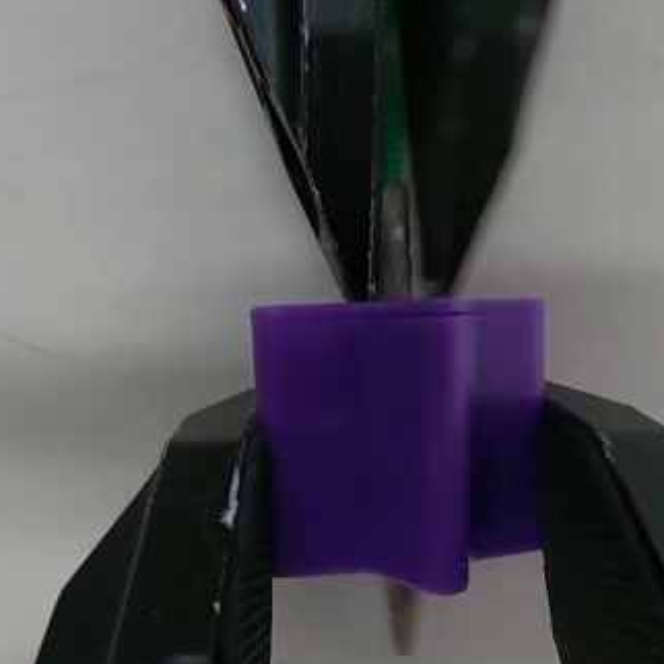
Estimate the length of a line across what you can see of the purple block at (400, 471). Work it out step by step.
Actual span ≈ 2.9 cm
Edge pixels: (396, 302), (404, 583)
Span in pixels = √((404 - 396)² + (583 - 302)²) = 281 px
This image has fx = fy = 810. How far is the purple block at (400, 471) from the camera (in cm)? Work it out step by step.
Distance from the camera = focal length · actual span / span in pixels = 810 · 2.9 / 281 = 8.4 cm
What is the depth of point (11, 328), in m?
0.105
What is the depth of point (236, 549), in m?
0.066
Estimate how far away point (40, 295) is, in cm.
10.5
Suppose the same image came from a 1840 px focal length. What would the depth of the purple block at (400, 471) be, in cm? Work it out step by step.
Distance from the camera = focal length · actual span / span in pixels = 1840 · 2.9 / 281 = 19.0 cm
